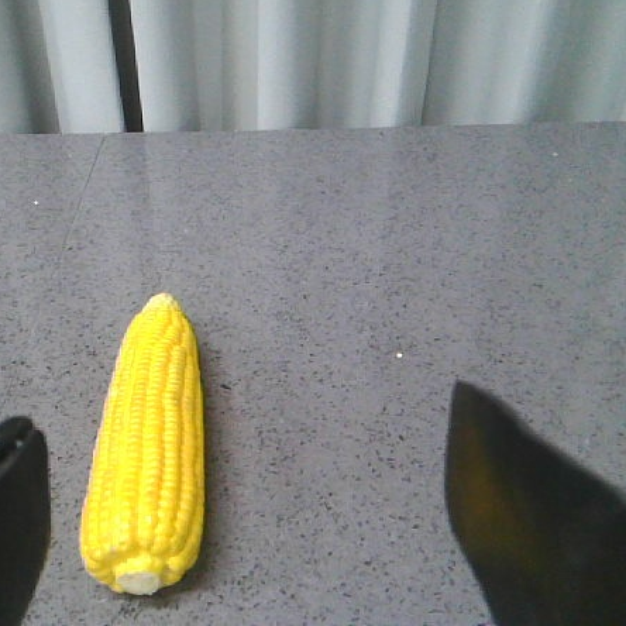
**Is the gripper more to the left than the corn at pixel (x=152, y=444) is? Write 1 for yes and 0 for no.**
0

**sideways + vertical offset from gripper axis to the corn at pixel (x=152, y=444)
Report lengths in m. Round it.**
0.04 m to the left; 0.11 m down

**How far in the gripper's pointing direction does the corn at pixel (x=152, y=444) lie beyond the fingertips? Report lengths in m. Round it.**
around 0.16 m

